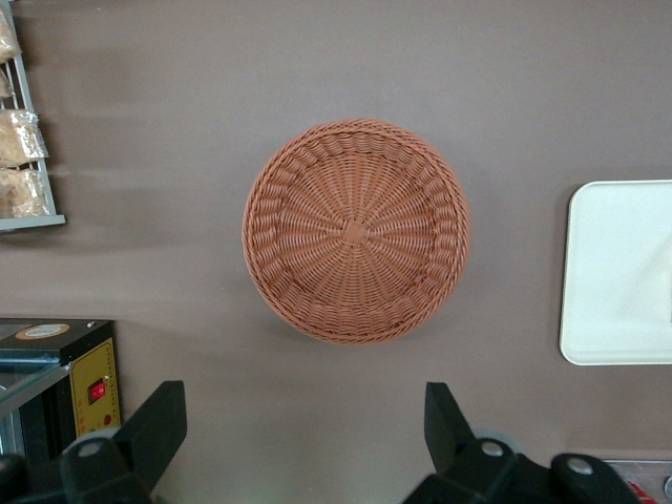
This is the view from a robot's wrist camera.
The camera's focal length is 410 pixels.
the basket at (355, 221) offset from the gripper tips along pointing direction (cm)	41.0
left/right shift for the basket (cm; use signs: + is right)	3.7
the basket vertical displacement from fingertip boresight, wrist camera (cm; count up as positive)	3.5
